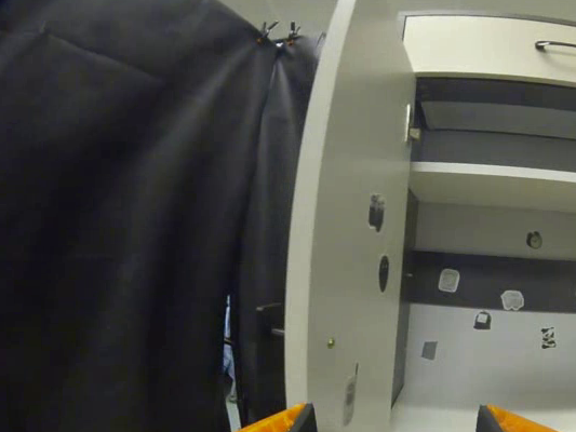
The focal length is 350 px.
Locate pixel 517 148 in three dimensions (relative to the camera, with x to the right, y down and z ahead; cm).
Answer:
(46.2, -17.9, 59.6)

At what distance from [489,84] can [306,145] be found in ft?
1.361

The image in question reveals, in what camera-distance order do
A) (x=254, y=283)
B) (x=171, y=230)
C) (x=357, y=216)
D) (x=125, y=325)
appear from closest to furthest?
(x=357, y=216) < (x=125, y=325) < (x=171, y=230) < (x=254, y=283)

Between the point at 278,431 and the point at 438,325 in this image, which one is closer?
the point at 278,431

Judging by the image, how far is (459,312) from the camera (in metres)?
0.590

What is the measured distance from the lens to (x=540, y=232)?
0.533 metres

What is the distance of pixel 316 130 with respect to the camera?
19.3 cm

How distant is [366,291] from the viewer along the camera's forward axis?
0.879ft

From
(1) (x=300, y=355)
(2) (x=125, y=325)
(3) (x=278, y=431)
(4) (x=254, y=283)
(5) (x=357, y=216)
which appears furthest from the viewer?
(4) (x=254, y=283)

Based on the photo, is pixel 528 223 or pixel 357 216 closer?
pixel 357 216

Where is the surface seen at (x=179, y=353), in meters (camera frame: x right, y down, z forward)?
(-0.239, 0.296, 0.630)

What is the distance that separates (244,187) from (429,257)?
456 millimetres

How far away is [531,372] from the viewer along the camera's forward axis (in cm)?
48.3

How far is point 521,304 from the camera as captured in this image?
20.74 inches

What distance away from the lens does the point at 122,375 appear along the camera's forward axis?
1.641 feet

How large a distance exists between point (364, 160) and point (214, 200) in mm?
544

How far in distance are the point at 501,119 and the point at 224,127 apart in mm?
594

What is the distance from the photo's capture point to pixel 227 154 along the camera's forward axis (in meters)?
0.788

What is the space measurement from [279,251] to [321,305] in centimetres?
63.4

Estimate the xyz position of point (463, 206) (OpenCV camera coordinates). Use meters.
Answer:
(0.347, -0.027, 0.628)

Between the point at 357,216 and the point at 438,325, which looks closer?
the point at 357,216

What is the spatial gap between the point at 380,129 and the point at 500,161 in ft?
1.574

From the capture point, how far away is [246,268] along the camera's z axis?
799 millimetres
